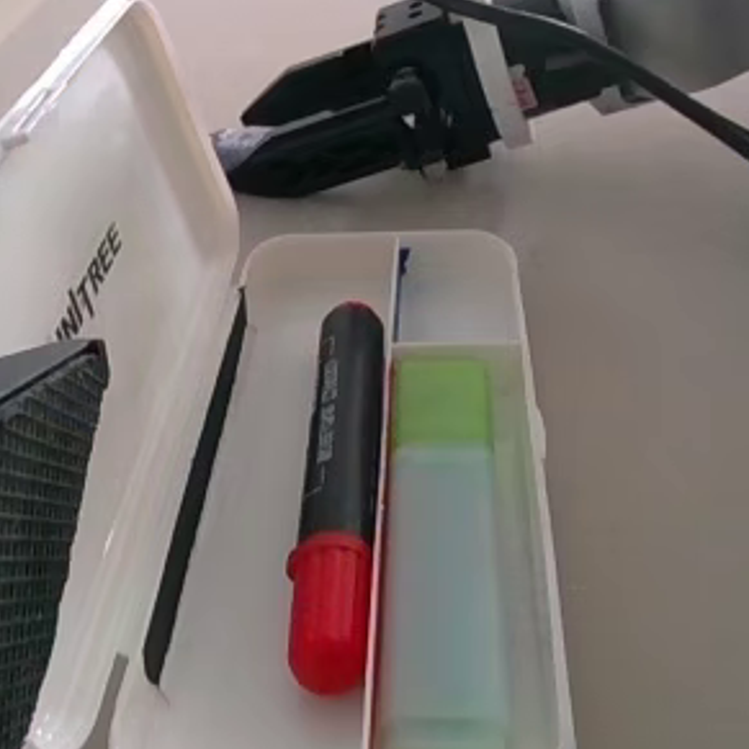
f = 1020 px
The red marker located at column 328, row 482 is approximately 18 millimeters in width.
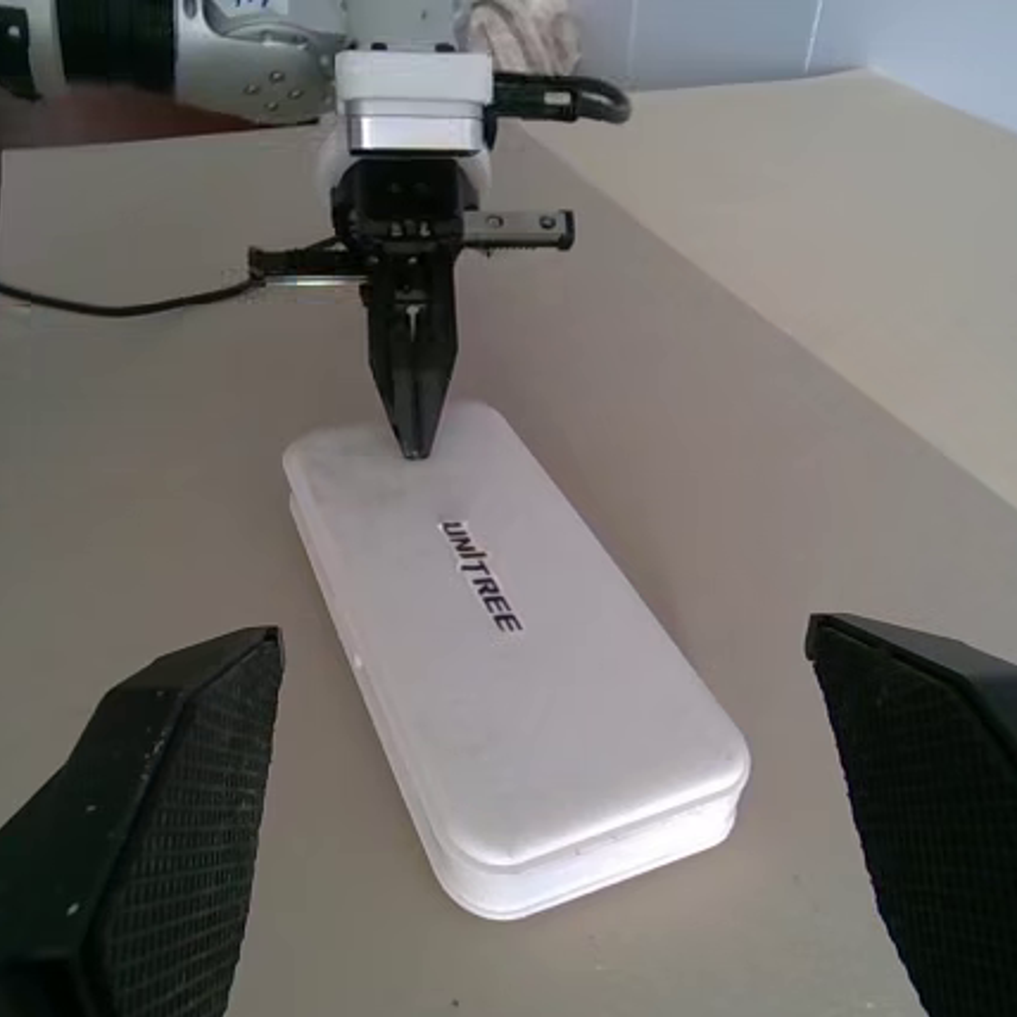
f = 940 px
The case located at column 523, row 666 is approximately 90 millimeters in width.
